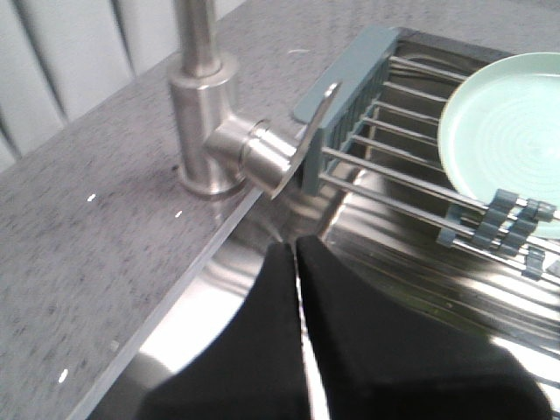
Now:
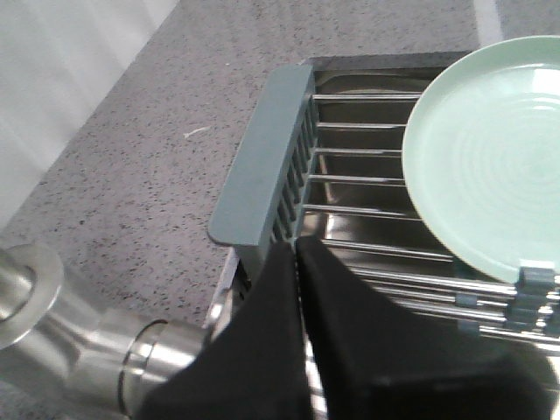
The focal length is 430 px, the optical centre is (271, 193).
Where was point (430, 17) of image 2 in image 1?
[506, 25]
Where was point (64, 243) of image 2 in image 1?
hidden
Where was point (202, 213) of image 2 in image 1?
[290, 101]
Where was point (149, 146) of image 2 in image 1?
[260, 51]
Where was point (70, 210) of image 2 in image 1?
hidden
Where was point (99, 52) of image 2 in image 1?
out of view
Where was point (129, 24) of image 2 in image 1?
out of view
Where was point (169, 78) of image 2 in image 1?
[284, 9]
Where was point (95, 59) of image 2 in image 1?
out of view
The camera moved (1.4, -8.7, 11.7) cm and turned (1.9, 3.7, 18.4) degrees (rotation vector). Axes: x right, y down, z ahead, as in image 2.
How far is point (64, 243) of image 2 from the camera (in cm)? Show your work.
Match in image 1: hidden, so can't triangulate
Depth by eye ≈ 30.2 cm
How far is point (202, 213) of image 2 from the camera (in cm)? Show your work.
Match in image 1: (290, 101)
Lens distortion: small
Corrected for the turn = (290, 101) rotated by (-1.9, -3.7, -18.4) degrees = (235, 119)
Shift in y = 119 - 213 = -94 px
Pixels from centre = 119 - 193 = -74 px
Depth = (focal length · move down - pixels from centre · move ahead) / shift = (430 · (-8.7) - (-74) · 11.7) / (-94) = (-3741 - (-865.8)) / (-94) = -2875.2 / (-94) = 30.6 cm
